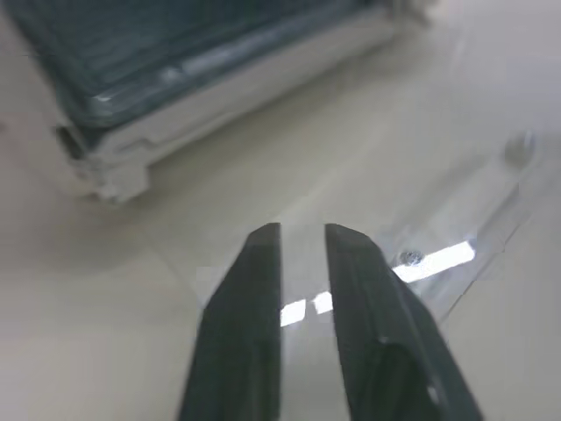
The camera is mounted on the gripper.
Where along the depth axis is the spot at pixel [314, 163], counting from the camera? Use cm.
20.0
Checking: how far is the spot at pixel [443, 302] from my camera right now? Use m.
0.146
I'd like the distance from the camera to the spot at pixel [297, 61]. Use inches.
8.2
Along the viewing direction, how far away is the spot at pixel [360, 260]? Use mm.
74
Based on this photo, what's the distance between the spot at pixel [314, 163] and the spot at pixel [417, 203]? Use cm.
6.0
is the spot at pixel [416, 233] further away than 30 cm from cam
no
